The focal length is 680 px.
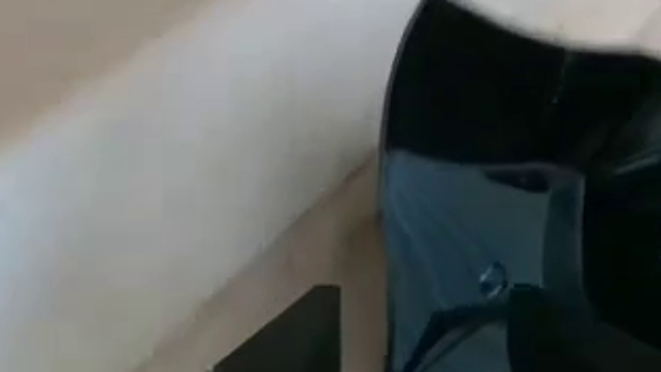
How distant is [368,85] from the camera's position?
14.8 centimetres

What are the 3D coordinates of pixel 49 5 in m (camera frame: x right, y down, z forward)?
(-0.051, -0.033, 0.127)

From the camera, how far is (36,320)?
4.59 inches

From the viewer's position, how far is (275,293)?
13.2 cm

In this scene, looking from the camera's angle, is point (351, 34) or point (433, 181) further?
point (351, 34)

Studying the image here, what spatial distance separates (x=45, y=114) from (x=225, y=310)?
47mm

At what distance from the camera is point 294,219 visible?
0.14m

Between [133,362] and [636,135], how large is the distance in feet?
0.36

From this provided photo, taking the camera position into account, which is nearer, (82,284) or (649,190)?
(82,284)

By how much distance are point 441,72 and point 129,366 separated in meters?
0.08

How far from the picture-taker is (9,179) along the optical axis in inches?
4.68

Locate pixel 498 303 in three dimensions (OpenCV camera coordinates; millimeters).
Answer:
(31, 22, 123)

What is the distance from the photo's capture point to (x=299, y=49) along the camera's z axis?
0.14m

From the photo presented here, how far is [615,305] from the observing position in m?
0.14

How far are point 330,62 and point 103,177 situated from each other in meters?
0.05

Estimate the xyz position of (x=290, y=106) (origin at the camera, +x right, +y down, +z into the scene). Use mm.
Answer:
(-8, -16, 140)

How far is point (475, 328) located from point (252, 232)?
0.05m

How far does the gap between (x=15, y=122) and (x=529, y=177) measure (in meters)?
0.10

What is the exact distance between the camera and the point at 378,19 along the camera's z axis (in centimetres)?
15.2

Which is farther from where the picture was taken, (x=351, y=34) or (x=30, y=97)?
(x=351, y=34)

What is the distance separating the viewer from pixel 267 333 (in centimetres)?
8.6
